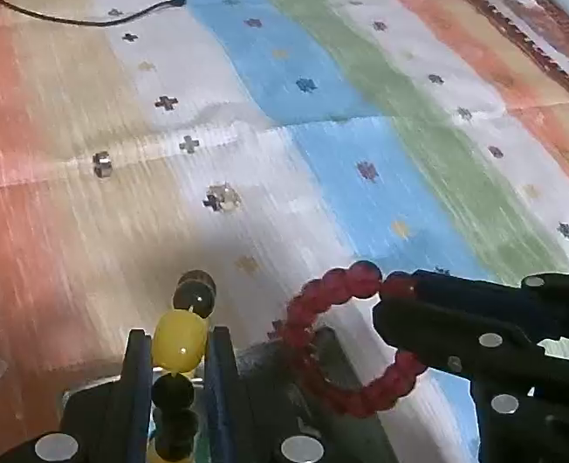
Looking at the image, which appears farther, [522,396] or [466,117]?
[466,117]

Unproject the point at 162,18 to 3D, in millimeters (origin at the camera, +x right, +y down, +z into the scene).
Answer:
(-125, -230, 538)

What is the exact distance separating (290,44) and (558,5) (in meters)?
0.77

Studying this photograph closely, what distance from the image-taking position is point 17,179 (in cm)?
35.5

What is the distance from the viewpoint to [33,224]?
335mm

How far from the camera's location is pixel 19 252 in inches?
12.51

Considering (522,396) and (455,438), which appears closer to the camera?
(522,396)

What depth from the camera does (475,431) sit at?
324 mm

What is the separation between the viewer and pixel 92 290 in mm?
319

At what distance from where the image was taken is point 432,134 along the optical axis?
0.53 m

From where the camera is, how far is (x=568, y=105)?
693 mm

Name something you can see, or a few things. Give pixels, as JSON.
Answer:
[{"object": "red bracelet", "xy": [343, 349]}]

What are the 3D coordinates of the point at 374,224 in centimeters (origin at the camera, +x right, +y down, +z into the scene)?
(7.2, -0.5, 42.3)

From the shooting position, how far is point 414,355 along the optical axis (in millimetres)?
166

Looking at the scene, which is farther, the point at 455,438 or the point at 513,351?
the point at 455,438

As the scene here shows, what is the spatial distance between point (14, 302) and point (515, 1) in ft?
3.34

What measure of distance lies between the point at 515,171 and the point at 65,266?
17.75 inches

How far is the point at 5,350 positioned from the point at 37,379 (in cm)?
2.6
